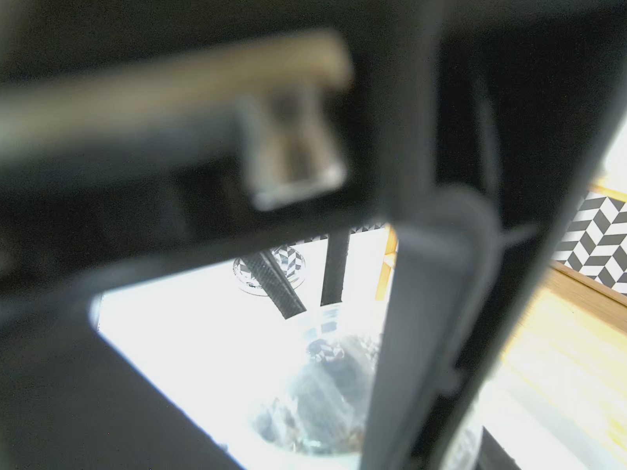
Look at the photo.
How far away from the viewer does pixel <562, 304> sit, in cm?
Its depth is about 24.2 centimetres.
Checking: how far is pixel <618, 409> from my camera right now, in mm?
It's about 158 millimetres away.
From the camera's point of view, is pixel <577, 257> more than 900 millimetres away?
no
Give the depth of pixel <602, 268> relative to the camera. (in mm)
About 383 millimetres.
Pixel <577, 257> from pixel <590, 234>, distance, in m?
Close to 0.042 metres.
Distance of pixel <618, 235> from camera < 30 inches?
yes
